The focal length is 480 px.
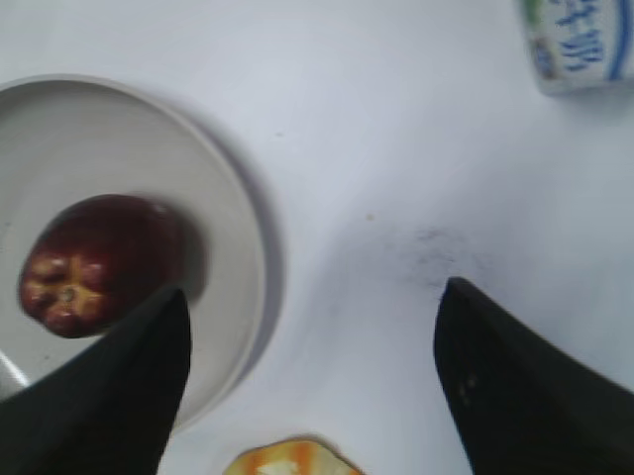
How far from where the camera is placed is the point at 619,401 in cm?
7.3

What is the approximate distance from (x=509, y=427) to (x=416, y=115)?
0.189m

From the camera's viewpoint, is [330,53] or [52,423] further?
[330,53]

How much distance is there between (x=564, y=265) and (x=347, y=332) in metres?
0.123

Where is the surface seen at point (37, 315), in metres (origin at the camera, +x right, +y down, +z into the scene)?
(-0.129, 0.044, 0.224)

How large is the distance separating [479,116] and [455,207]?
48 millimetres

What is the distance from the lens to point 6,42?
0.265 meters

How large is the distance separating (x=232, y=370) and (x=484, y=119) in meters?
0.199

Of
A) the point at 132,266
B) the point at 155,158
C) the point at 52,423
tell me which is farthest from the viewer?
the point at 155,158

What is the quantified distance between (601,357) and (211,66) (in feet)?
0.865

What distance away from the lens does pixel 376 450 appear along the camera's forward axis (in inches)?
11.60

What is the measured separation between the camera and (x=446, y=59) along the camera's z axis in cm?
24.5

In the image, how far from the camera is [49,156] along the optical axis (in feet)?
0.880

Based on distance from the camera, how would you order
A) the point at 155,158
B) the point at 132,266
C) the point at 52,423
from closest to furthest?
the point at 52,423, the point at 132,266, the point at 155,158

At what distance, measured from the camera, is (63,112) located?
10.30 inches

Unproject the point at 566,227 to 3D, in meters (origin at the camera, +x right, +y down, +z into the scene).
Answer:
(0.130, 0.004, 0.258)

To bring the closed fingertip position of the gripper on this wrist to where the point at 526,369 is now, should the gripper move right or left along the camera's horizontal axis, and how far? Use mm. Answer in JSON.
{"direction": "right", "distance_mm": 36}

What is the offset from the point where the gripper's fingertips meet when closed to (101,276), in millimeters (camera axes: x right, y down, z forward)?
(-97, 0, 99)

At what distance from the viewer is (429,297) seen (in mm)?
272

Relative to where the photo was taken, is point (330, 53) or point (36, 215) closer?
point (330, 53)

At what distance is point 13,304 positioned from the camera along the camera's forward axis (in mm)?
295

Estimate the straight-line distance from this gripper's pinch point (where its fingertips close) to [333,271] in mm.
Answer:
153

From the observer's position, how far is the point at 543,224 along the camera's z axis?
0.848ft

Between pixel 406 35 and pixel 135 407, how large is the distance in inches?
8.51

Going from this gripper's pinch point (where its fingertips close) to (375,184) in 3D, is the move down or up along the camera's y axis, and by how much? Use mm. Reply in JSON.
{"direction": "up", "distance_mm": 44}

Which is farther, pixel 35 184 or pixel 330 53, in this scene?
pixel 35 184

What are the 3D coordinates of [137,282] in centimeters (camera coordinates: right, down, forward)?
(-8.7, 3.0, 23.3)
